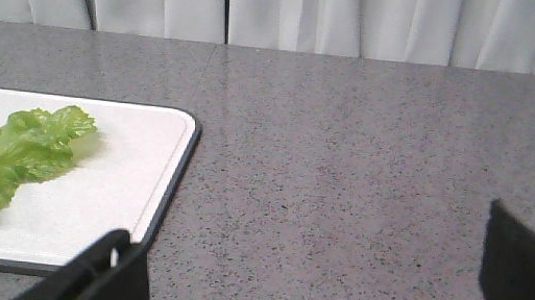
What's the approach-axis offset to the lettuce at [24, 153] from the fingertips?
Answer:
Depth-wise, along the approach, the lettuce at [24, 153] lies in front of the fingers by 12.8 in.
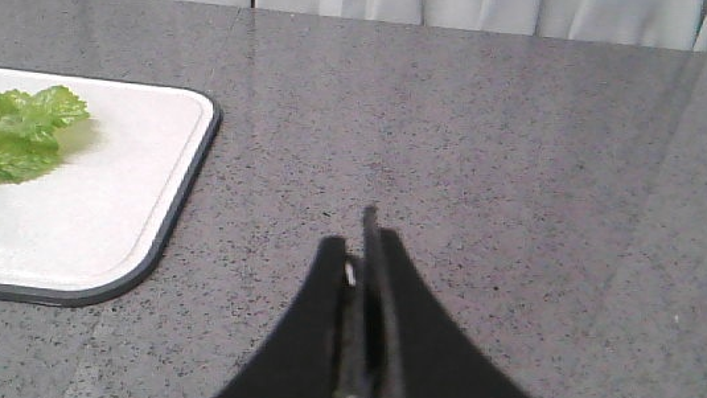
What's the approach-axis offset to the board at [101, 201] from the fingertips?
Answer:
Depth-wise, along the approach, the board at [101, 201] lies in front of the fingers by 11.6 in.
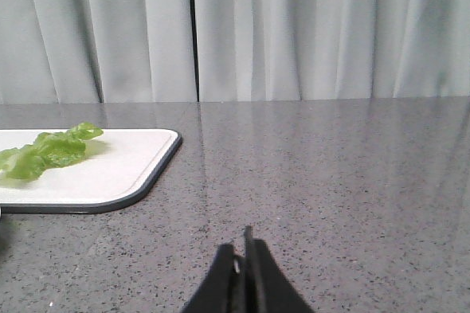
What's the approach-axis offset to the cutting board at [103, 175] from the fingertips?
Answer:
Depth-wise, along the approach, the cutting board at [103, 175] lies in front of the fingers by 11.5 in.
